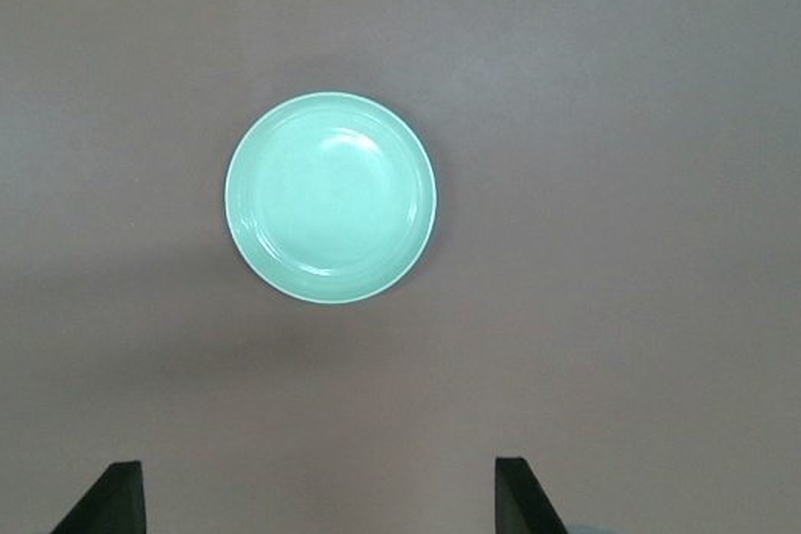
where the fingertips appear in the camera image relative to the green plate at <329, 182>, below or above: below
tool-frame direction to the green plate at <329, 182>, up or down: up
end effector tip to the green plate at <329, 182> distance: 43.5 cm
